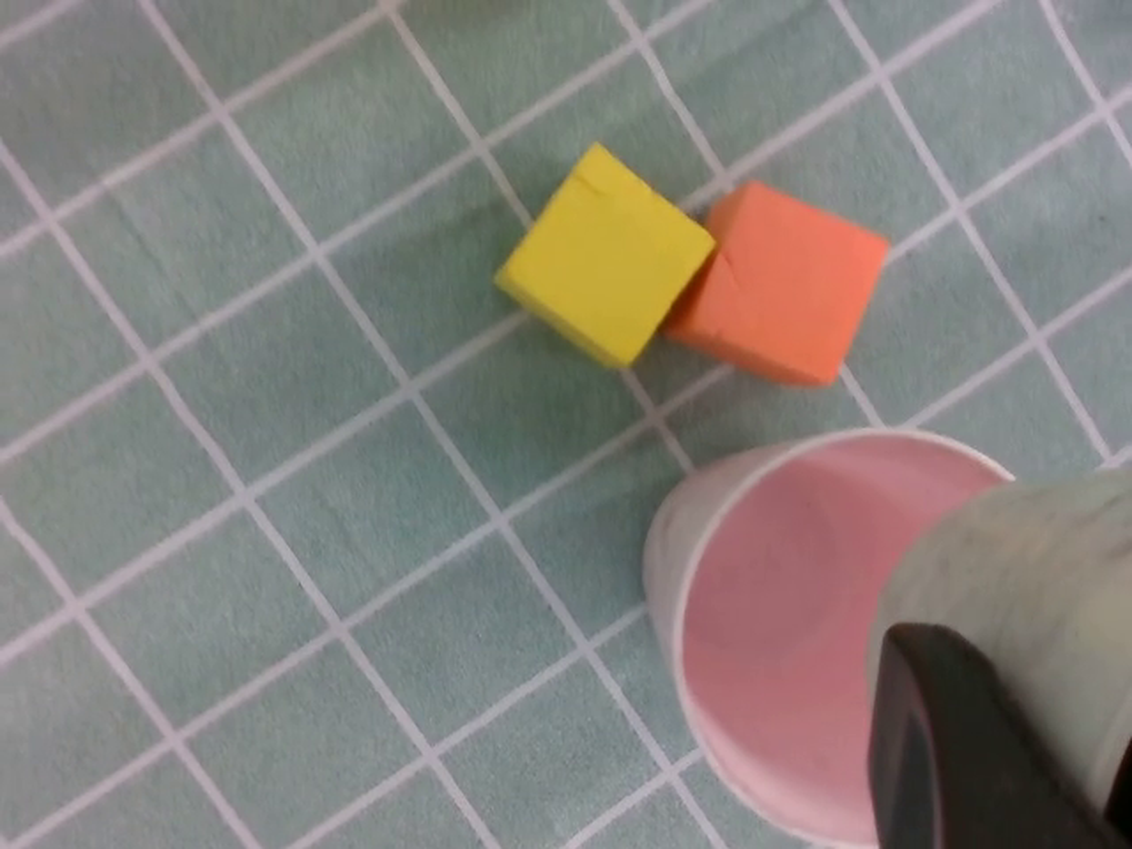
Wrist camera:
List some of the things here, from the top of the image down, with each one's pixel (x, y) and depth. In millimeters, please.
- yellow cube: [607, 257], 248 mm
- orange cube: [786, 289], 252 mm
- pink cup: [766, 570], 289 mm

